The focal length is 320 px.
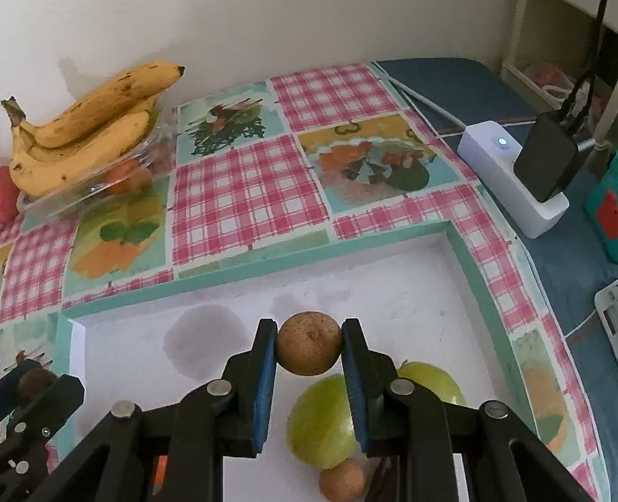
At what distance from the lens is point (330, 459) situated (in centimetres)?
13.0

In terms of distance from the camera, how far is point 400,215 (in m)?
0.23

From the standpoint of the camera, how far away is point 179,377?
0.602ft

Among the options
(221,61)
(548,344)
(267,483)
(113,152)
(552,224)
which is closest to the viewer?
(267,483)

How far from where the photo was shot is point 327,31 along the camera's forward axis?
12.89 inches

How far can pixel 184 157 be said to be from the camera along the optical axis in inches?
11.91

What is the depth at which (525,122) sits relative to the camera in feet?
0.97

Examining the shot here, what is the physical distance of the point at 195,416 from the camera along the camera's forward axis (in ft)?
0.22

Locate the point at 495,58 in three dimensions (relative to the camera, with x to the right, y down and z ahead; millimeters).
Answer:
(315, -321, 388)

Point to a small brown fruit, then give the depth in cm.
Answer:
(308, 349), 11.0 cm

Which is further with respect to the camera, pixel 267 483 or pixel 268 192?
pixel 268 192

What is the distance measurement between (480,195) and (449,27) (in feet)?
1.01

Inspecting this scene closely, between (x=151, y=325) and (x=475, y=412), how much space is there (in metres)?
0.21

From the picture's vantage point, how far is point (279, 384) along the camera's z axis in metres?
0.18

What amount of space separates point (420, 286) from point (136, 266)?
216 millimetres

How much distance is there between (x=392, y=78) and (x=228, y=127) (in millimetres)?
205

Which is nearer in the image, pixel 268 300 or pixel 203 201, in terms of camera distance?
pixel 268 300

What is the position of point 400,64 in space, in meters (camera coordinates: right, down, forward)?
(0.126, -0.254, 0.364)
